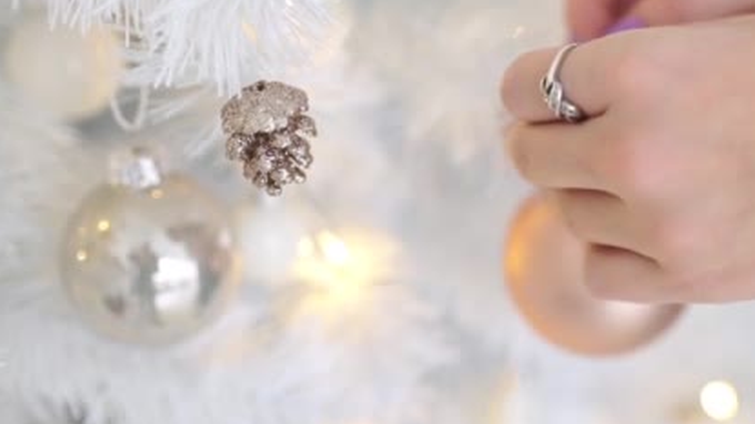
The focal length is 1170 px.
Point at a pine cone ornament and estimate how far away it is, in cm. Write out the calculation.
Position in the image: (270, 133)
Edges: (257, 82), (281, 193)
Apparent size = √((281 - 257)² + (193 - 82)²) = 114 px
Actual size ≈ 3.2 cm
Depth = focal length × actual size / apparent size = 1170 × 3.2 / 114 = 32.8 cm
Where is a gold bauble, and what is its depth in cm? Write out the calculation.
Position in the image: (568, 292)
Edges: (510, 232), (635, 348)
Apparent size = √((635 - 510)² + (348 - 232)²) = 171 px
Actual size ≈ 6.4 cm
Depth = focal length × actual size / apparent size = 1170 × 6.4 / 171 = 43.8 cm
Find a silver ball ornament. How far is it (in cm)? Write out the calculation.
Position in the image: (150, 255)
Edges: (133, 153), (162, 344)
Apparent size = √((162 - 133)² + (344 - 153)²) = 193 px
Actual size ≈ 6.2 cm
Depth = focal length × actual size / apparent size = 1170 × 6.2 / 193 = 37.6 cm
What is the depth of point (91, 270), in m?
0.37
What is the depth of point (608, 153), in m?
0.34
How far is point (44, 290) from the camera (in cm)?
38.5
